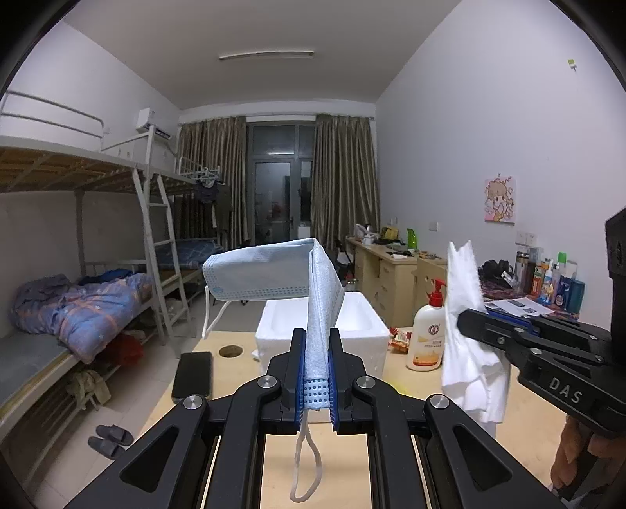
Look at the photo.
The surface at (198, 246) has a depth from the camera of 10.5 feet.
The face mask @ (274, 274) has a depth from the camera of 0.5 feet.
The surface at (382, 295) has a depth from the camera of 6.8 feet.
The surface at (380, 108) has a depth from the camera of 10.2 feet.
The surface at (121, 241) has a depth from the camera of 7.3 feet.
